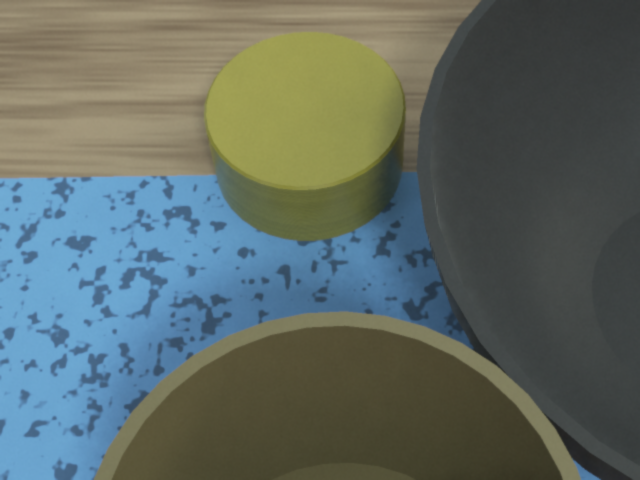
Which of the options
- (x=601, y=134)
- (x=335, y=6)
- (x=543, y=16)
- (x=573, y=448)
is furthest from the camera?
(x=335, y=6)

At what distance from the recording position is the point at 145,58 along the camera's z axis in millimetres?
332

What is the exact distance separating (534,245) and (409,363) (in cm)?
9.4

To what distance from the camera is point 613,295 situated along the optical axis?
10.71 inches

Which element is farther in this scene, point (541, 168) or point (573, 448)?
point (541, 168)

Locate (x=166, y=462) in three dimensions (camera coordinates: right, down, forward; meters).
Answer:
(-0.030, 0.044, 0.195)

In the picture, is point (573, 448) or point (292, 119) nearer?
point (573, 448)

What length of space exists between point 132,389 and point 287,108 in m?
0.09

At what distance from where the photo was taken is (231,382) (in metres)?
0.19

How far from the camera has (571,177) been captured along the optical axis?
28.4 cm

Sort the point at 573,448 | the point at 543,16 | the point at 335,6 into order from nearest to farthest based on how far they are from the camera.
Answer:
the point at 573,448
the point at 543,16
the point at 335,6

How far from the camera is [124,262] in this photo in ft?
0.95

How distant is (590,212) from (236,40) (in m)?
0.13

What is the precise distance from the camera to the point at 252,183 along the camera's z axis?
0.27m

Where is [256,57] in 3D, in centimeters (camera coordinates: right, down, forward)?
(-1.9, -5.4, 29.1)

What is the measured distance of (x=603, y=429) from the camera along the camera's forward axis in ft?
0.79

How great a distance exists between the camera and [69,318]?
28.0 centimetres

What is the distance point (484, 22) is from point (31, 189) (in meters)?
0.15

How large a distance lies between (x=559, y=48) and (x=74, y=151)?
0.498 ft

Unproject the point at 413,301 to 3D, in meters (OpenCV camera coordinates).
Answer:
(0.026, 0.017, 0.278)

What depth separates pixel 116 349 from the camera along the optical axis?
0.27 metres

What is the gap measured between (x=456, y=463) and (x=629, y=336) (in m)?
0.07
